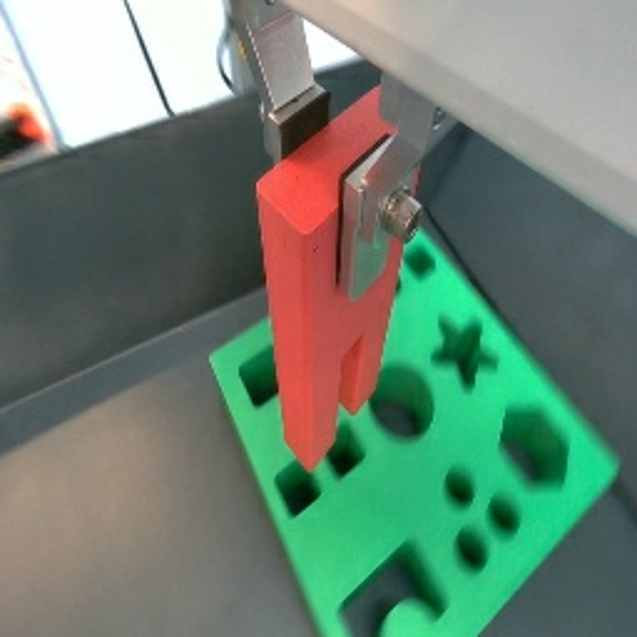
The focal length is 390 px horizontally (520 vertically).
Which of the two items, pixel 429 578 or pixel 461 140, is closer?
pixel 429 578

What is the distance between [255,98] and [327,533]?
0.269 metres

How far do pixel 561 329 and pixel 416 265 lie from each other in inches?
5.55

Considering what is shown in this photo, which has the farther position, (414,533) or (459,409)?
(459,409)

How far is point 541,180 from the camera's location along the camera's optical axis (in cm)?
38.6

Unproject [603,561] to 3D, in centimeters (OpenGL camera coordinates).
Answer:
(23.1, -14.4, -30.4)

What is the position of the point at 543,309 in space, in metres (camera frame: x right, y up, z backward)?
(0.226, 0.006, -0.375)

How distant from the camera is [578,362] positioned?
1.153 feet

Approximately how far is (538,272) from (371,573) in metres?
0.275

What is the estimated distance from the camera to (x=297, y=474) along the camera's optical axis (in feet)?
0.985

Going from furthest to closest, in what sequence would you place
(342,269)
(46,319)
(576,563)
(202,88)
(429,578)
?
(202,88) → (46,319) → (576,563) → (429,578) → (342,269)

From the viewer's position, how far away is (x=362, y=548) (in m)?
0.261

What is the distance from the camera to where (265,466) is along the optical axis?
285mm

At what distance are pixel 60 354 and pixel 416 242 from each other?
351 millimetres

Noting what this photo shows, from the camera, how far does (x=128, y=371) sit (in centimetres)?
37.7

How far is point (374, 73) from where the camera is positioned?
368 millimetres

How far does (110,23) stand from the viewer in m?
0.347

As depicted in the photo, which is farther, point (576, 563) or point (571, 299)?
point (571, 299)

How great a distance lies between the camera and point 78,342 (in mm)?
363

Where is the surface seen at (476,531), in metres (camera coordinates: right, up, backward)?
(0.114, -0.110, -0.266)

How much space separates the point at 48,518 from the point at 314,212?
0.324 meters

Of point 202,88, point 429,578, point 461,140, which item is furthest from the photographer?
point 461,140

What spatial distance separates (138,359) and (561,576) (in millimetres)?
394
